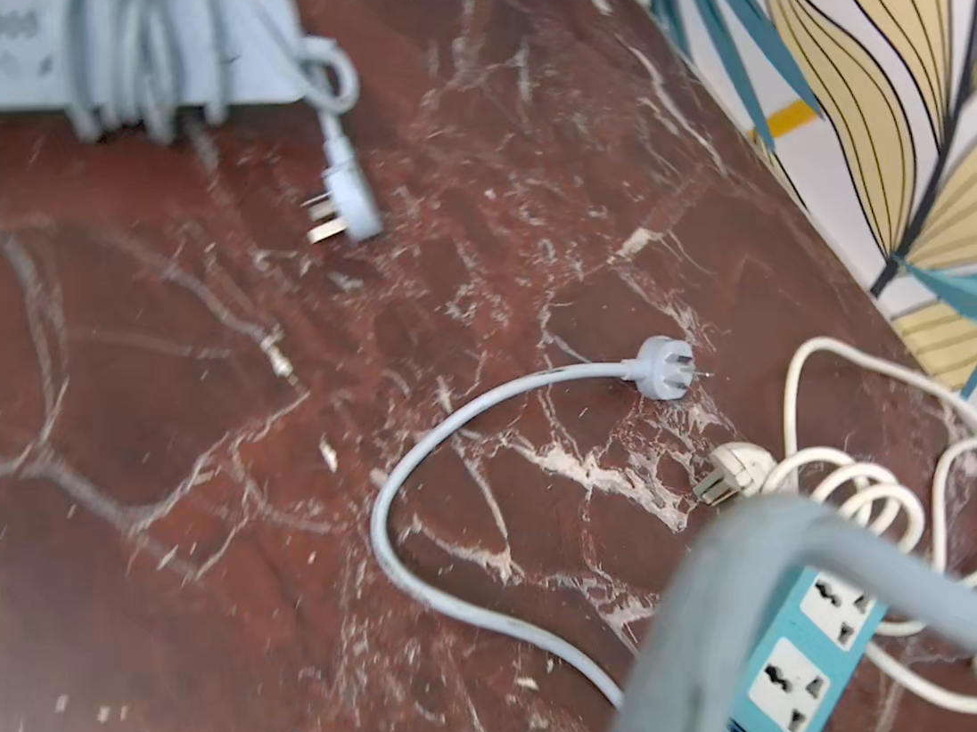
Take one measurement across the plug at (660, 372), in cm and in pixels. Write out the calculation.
Physical size ≈ 4.0 cm
Edge pixels: (644, 394), (685, 341)
Size in pixels = √((685 - 644)² + (394 - 341)²) = 67 px
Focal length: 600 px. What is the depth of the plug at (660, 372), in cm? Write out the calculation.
Distance from the camera = focal length × physical size / size in pixels = 600 × 4.0 / 67 = 35.8 cm
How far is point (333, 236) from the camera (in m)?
0.334
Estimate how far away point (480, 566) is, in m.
0.306
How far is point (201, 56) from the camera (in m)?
0.284
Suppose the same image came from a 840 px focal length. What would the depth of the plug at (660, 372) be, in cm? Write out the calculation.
Distance from the camera = focal length × physical size / size in pixels = 840 × 4.0 / 67 = 50.1 cm
